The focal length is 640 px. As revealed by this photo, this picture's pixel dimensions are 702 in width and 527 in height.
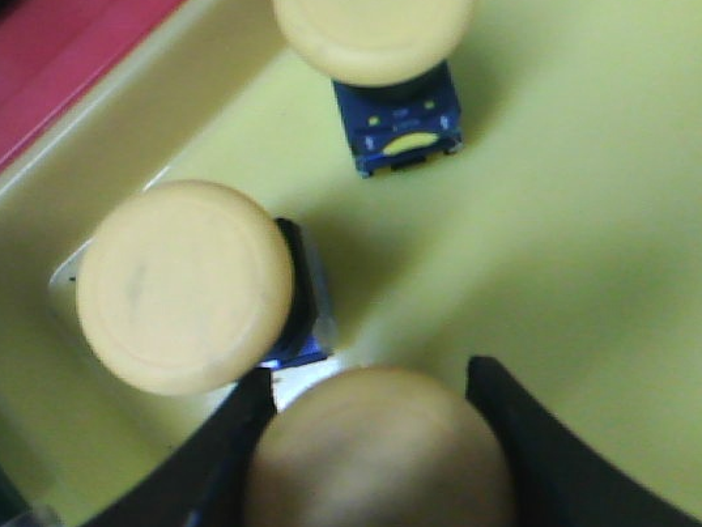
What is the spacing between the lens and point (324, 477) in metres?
0.084

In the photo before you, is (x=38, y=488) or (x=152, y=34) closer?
(x=38, y=488)

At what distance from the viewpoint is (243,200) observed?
119mm

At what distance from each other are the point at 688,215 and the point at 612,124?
0.107ft

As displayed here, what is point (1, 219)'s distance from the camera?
175 mm

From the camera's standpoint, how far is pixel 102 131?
17.6cm

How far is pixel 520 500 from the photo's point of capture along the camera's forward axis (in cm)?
8.3

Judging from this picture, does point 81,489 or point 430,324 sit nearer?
point 81,489

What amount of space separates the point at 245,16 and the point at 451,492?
0.478 ft

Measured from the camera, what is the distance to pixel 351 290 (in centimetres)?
18.6

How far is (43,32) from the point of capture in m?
0.209

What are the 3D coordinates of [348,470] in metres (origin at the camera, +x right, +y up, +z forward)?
(0.000, -0.026, 0.084)

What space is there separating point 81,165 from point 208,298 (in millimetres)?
88

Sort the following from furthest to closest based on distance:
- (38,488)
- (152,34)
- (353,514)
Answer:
(152,34) > (38,488) > (353,514)

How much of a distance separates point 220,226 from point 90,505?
0.269 feet

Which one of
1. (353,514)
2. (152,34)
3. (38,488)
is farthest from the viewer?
(152,34)

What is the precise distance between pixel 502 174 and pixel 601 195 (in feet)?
0.092

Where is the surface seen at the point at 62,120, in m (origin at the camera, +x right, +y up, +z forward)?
(-0.076, 0.038, 0.172)

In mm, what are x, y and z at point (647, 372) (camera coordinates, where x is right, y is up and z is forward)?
(80, -29, 173)

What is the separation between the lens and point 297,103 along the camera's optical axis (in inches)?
7.68

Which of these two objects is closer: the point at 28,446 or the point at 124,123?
the point at 28,446

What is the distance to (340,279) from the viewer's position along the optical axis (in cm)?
18.7

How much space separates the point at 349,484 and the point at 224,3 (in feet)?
0.454
